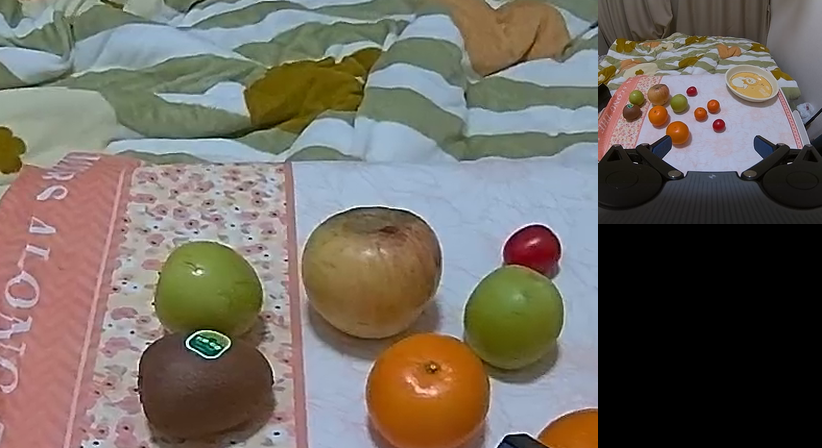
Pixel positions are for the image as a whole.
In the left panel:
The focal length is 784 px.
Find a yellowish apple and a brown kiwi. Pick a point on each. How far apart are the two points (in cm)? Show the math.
Yellowish apple: at (373, 270), depth ≈ 37.7 cm
Brown kiwi: at (206, 385), depth ≈ 35.3 cm
Gap across the image ≈ 9.6 cm
Depth gap = 37.7 - 35.3 = 2.4 cm
Distance = √(gap across the image² + depth gap²) = √(9.6² + 2.4²) = 9.9 cm
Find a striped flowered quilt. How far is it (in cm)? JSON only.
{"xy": [140, 41], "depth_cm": 103.5}
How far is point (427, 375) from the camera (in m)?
0.342
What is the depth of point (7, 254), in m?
0.459
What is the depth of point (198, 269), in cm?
39.2
